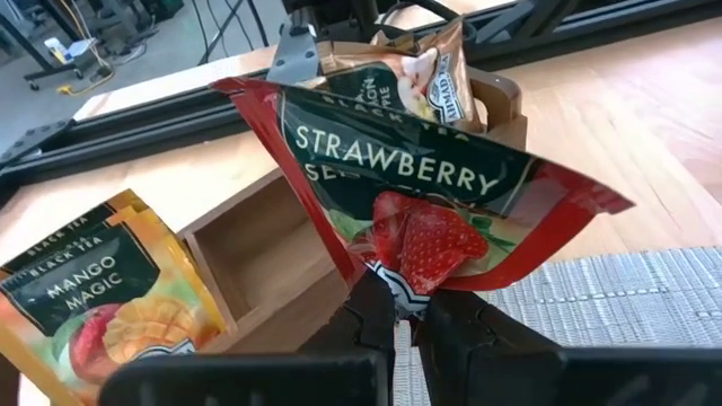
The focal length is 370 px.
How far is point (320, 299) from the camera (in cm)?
15.5
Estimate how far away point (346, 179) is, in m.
0.088
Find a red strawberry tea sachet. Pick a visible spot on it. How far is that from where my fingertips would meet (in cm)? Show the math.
Where the fingertips would meet: pixel (397, 270), depth ≈ 11.0 cm
Red strawberry tea sachet: pixel (445, 210), depth ≈ 8.5 cm
Forward = object depth − fingertip depth = 8.5 − 11.0 = -2.5 cm
Right of the fingertips ≈ 0.9 cm
Down from the fingertips ≈ -1.8 cm
Total distance = √(forward² + right² + down²) = √((-2.5)² + 0.9² + (-1.8)²) = 3.2 cm
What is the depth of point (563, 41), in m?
0.275
